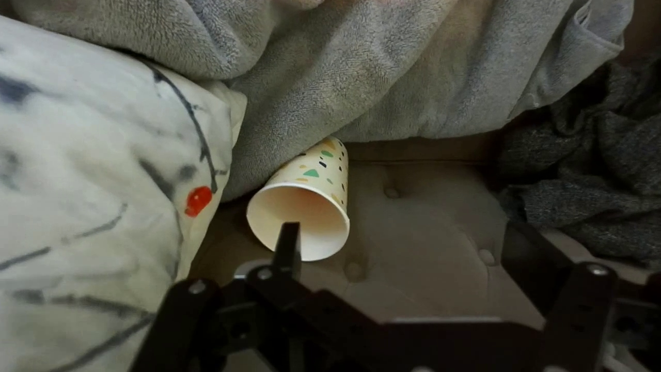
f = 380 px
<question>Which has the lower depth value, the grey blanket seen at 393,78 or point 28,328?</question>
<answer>It looks like point 28,328 is nearer.</answer>
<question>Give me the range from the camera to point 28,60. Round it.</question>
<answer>The camera is 0.16 m from point 28,60.</answer>
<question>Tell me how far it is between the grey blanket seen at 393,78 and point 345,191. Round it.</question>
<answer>I get 0.11 m.</answer>
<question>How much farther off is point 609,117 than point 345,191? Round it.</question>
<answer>0.06 m.</answer>
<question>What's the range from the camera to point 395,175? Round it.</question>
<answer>Depth: 0.46 m.</answer>
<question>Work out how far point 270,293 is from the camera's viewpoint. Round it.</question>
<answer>Close to 0.11 m.</answer>
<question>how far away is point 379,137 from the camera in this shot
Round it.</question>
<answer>It's 0.38 m away.</answer>
